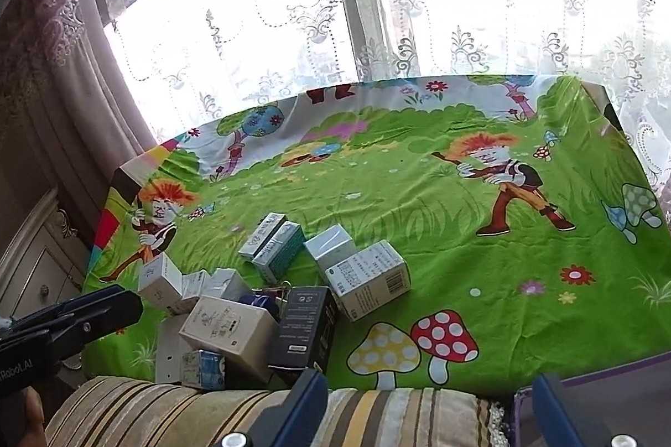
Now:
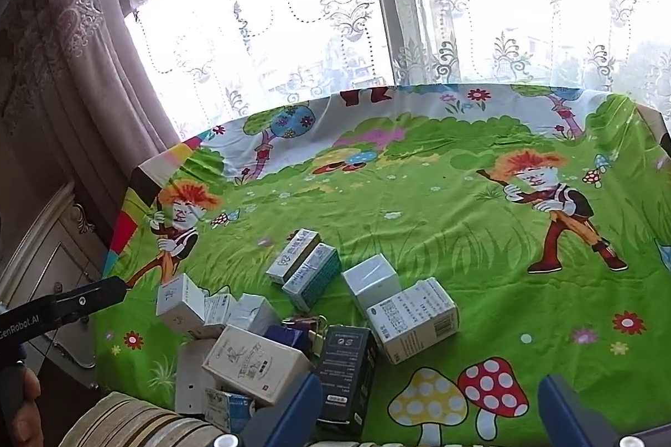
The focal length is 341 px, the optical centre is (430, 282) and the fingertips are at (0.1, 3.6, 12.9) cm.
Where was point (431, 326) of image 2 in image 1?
[383, 281]
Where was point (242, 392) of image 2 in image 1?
[213, 350]
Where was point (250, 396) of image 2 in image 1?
[220, 352]
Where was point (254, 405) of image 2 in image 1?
[224, 361]
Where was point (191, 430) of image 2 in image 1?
[162, 392]
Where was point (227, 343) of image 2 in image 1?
[201, 310]
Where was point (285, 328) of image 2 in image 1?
[254, 295]
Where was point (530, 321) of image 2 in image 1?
[479, 277]
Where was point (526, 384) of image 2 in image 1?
[475, 332]
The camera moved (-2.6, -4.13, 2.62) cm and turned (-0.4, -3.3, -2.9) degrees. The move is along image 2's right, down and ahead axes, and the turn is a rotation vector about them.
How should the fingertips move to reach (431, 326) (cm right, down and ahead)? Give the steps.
Same point in image 1: (383, 281)
Lens distortion: small
With the camera's turn undone = (383, 281) rotated by (0.4, 3.3, 2.9) degrees = (403, 277)
Disparity in y = 277 - 326 = -49 px
Pixels from centre = 277 - 282 = -5 px
Depth = (focal length * move down - pixels from centre * move ahead) / disparity = (341 * (-4.13) - (-5) * 2.62) / (-49) = (-1408.33 - (-13.1)) / (-49) = -1395.23 / (-49) = 28.5 cm
Right of the camera = (x - centre x) * depth / focal length = (431 - 430) * 28.5 / 341 = 0.1 cm
Down from the camera = (y - centre y) * depth / focal length = (326 - 282) * 28.5 / 341 = 3.7 cm
Offset = (right, down, depth) - fingertips = (0.1, 3.7, 28.5) - (0.1, 3.6, 12.9) = (0.0, 0.1, 15.6) cm
Between the fingers? no
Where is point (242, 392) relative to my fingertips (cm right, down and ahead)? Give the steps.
Same point in image 1: (213, 350)
Lens distortion: too large to triangulate
Depth: about 24.2 cm
Right of the camera: about -15.7 cm
Down from the camera: about 9.2 cm
Offset = (right, down, depth) - fingertips = (-15.7, 9.2, 24.2) - (0.1, 3.6, 12.9) = (-15.8, 5.6, 11.3) cm
Between the fingers? no
